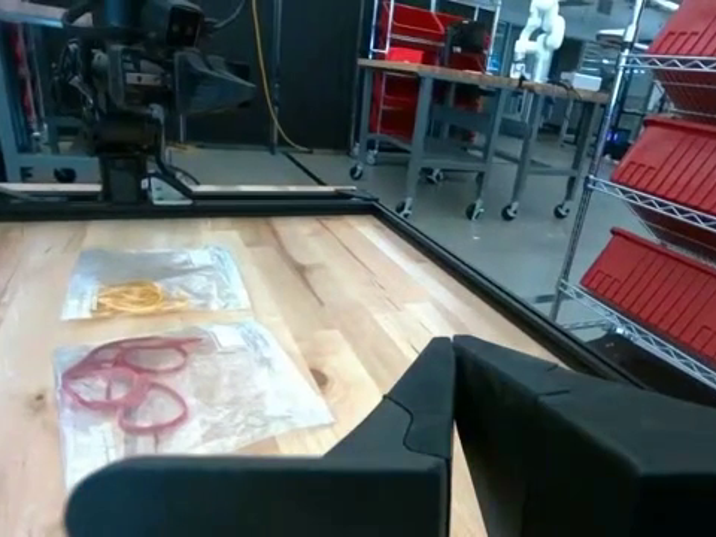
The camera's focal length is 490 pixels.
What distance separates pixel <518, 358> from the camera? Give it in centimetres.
8 centimetres
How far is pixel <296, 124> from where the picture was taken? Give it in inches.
180 inches
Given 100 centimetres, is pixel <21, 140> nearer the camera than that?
no
